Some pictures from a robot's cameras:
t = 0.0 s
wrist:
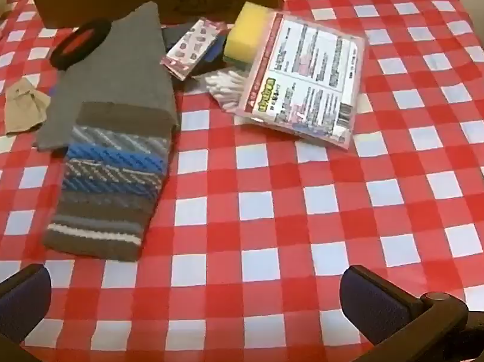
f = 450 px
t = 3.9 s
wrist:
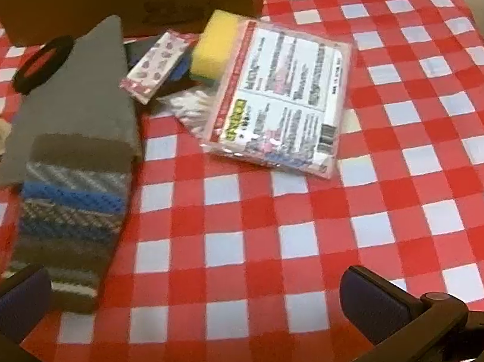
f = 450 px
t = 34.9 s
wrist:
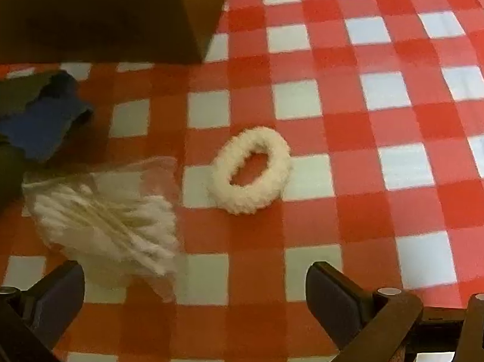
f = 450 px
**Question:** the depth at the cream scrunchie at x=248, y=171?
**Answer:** approximately 244 mm

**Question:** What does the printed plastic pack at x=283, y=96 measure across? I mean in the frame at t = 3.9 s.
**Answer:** approximately 108 mm

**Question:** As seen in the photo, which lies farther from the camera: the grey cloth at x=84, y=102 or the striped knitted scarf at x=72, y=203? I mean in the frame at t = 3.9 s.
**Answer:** the grey cloth

